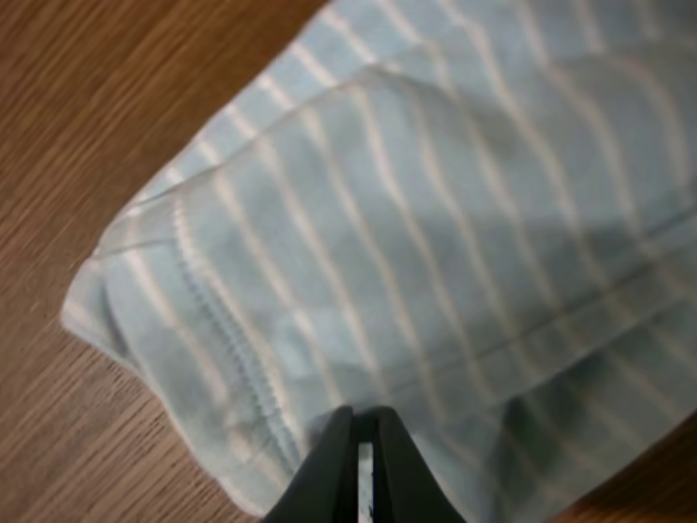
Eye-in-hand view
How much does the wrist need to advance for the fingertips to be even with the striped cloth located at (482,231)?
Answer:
2.5 centimeters in the pointing direction.
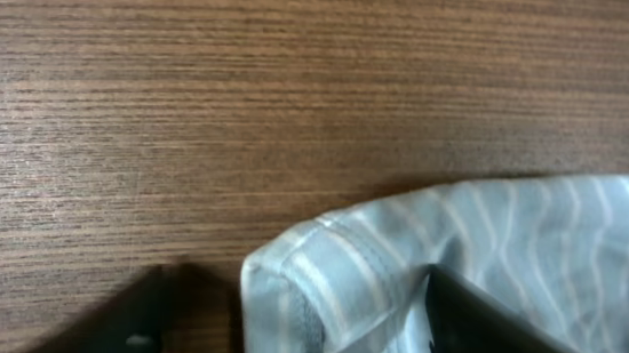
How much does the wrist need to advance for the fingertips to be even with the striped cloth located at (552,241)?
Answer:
1.8 centimeters in the pointing direction.
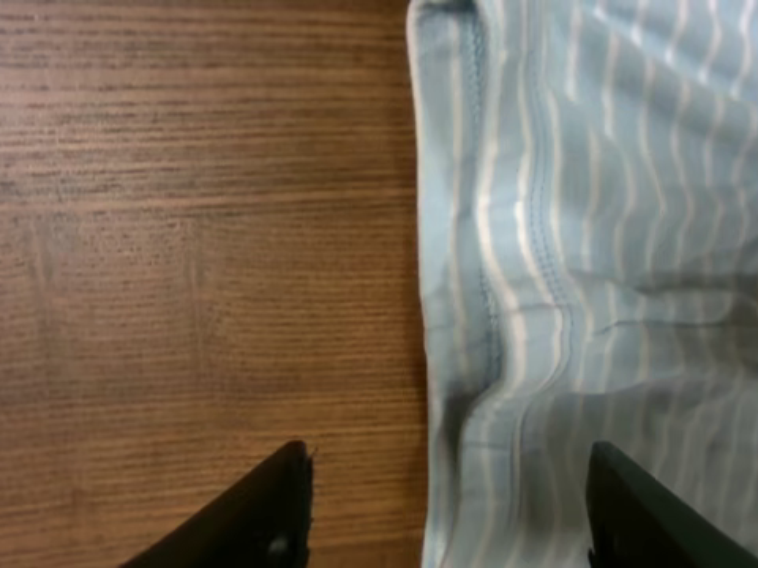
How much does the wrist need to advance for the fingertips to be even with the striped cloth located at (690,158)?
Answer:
8.0 centimeters in the pointing direction.
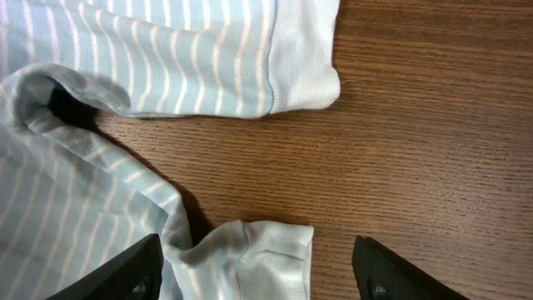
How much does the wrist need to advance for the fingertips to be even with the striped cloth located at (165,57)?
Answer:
7.1 centimeters in the pointing direction.
